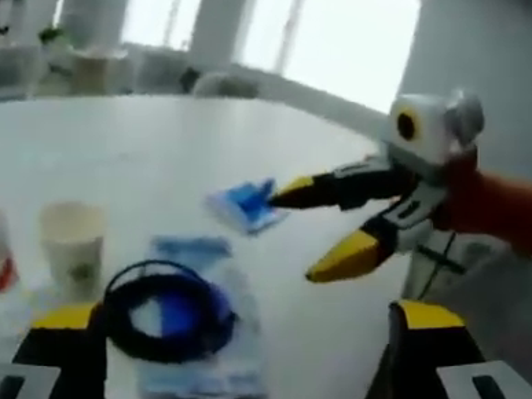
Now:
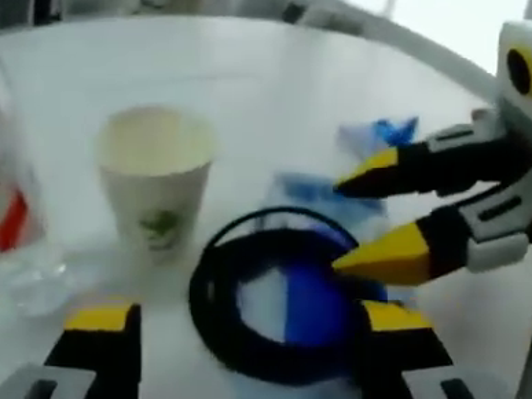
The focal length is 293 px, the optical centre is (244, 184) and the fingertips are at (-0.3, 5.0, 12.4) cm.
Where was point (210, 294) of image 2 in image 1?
[114, 316]
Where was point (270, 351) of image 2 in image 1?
[156, 343]
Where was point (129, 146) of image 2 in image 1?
[59, 228]
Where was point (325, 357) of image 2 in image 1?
[192, 343]
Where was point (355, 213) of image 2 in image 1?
[205, 260]
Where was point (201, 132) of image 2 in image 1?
[99, 215]
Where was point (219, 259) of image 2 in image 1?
[115, 295]
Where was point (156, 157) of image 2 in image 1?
[74, 231]
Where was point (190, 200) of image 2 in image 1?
[96, 258]
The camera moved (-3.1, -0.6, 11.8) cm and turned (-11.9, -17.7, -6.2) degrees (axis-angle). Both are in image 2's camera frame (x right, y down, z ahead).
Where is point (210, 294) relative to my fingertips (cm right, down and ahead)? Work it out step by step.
Match in image 1: (114, 316)
Lens distortion: too large to triangulate
Depth ~ 15.6 cm
Right of the camera ~ -1.9 cm
Down from the camera ~ 6.2 cm
From the fingertips = (right, down, depth) - fingertips = (-1.9, 6.2, 15.6) - (-0.3, 5.0, 12.4) = (-1.6, 1.2, 3.2) cm
If I closed now, would that point be between the fingertips? no
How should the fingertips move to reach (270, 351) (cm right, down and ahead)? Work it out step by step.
Match in image 1: (156, 343)
Lens distortion: too large to triangulate
Depth ~ 13.3 cm
Right of the camera ~ 1.3 cm
Down from the camera ~ 8.6 cm
From the fingertips = (right, down, depth) - fingertips = (1.3, 8.6, 13.3) - (-0.3, 5.0, 12.4) = (1.6, 3.6, 0.9) cm
If I closed now, would that point be between the fingertips? no
